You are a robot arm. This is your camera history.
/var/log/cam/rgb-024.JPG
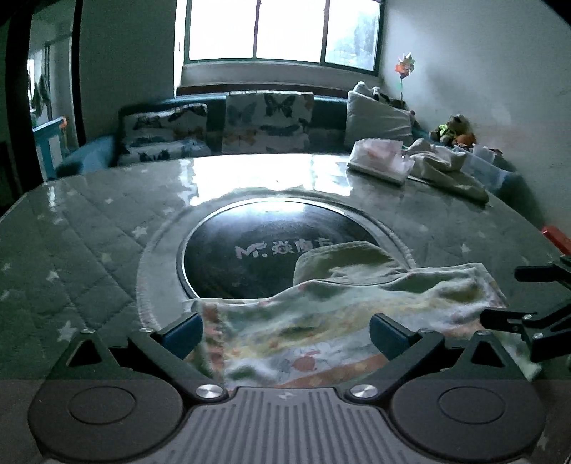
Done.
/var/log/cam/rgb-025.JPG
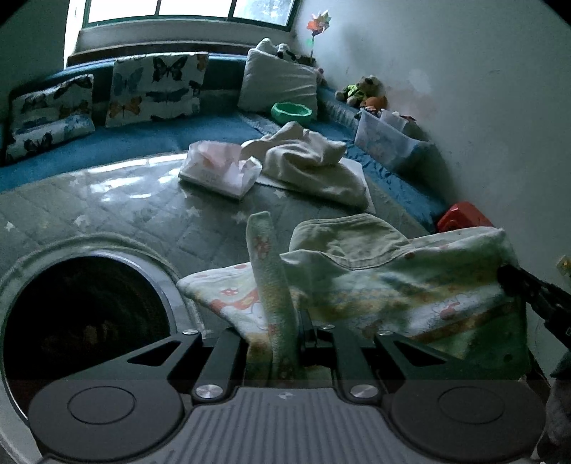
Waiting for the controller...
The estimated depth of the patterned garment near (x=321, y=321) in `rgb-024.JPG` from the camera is 19 centimetres.
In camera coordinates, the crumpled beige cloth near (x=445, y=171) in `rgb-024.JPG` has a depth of 53 centimetres.
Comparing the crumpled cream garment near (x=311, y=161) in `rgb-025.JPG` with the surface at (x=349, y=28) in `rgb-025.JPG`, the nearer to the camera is the crumpled cream garment near (x=311, y=161) in `rgb-025.JPG`.
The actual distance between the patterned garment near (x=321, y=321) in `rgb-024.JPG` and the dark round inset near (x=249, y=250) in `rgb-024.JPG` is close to 13 centimetres.
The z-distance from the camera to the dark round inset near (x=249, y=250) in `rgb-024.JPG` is 29 centimetres.
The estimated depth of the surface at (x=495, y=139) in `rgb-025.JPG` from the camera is 103 centimetres.
